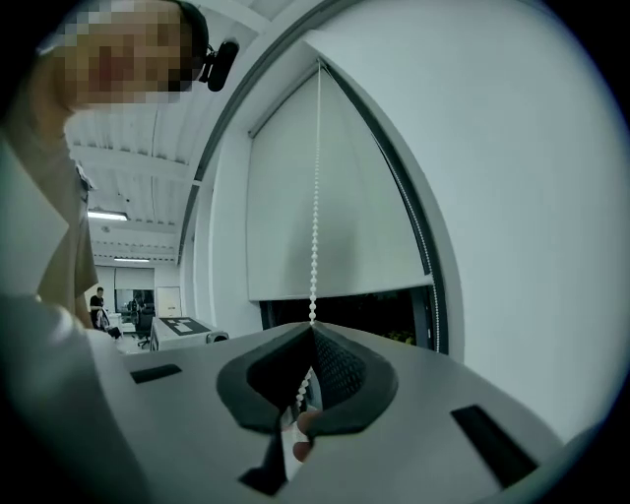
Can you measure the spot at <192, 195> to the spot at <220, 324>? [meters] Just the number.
2.175
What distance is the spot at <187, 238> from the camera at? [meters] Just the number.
2.749
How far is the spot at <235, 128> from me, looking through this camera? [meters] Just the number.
0.940
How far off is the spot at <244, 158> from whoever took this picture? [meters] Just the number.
0.942
